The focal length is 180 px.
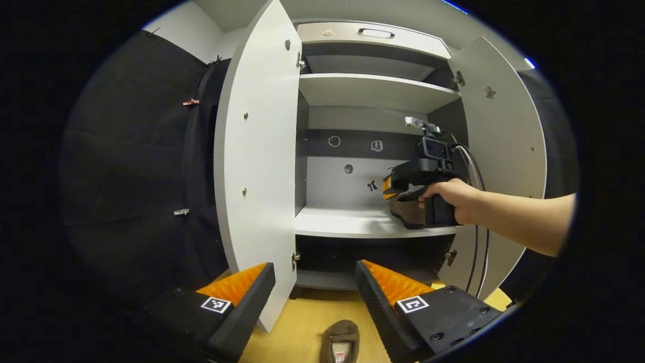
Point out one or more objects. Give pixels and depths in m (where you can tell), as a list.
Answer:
- cabinet [373,93]: 0.485 m
- wooden floor [299,321]

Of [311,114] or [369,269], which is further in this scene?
[311,114]

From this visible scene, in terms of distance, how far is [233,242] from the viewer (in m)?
0.165

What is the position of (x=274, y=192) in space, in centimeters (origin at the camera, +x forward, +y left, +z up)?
(28.9, 8.2, -2.1)

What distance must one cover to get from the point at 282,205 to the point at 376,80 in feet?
1.461

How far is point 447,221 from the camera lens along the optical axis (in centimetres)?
22.1

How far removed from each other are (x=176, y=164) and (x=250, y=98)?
0.875 meters

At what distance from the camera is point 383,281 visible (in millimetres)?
102

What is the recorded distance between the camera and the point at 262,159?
238 mm

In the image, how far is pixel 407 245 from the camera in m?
0.641

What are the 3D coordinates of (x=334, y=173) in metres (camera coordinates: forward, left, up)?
(0.676, -0.047, 0.034)

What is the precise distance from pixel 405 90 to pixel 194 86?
3.755ft

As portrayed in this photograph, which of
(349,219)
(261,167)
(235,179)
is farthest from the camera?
(349,219)

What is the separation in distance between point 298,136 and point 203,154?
0.673 meters

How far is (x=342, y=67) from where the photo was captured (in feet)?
1.809

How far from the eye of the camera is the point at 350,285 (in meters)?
0.416

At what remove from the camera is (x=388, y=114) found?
0.627 m

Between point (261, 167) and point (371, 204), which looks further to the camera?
point (371, 204)
